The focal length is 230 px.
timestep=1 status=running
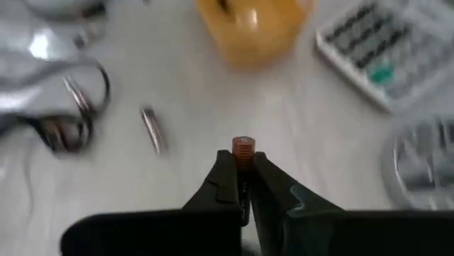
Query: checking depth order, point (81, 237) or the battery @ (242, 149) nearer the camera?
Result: point (81, 237)
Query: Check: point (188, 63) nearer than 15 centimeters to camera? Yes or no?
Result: no
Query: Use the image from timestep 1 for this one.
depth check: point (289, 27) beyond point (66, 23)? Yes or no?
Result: no
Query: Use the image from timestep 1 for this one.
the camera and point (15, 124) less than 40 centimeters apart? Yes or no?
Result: yes
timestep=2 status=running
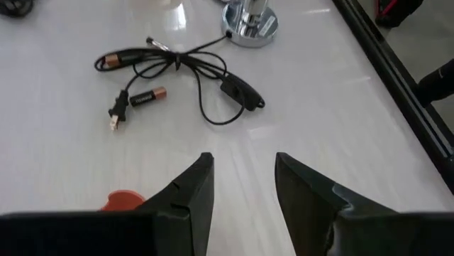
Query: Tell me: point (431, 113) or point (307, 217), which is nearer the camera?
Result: point (307, 217)
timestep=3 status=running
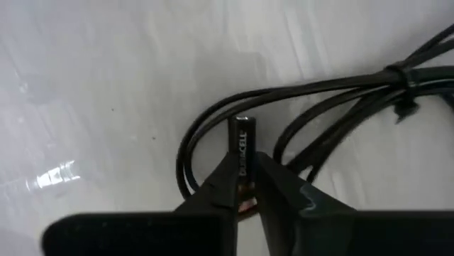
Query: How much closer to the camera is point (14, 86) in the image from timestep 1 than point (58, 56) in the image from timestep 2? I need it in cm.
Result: 4.4 centimeters
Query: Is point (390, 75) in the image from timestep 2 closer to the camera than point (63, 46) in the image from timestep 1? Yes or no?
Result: no
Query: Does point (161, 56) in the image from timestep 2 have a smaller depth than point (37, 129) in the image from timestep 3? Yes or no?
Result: no
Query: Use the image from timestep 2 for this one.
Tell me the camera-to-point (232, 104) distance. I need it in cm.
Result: 34.0 centimeters
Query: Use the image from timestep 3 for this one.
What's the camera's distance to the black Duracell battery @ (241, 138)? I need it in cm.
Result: 11.6 centimeters
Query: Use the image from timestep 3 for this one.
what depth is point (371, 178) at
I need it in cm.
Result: 13.3 centimeters
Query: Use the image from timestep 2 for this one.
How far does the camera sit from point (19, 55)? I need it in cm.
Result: 33.0 centimeters
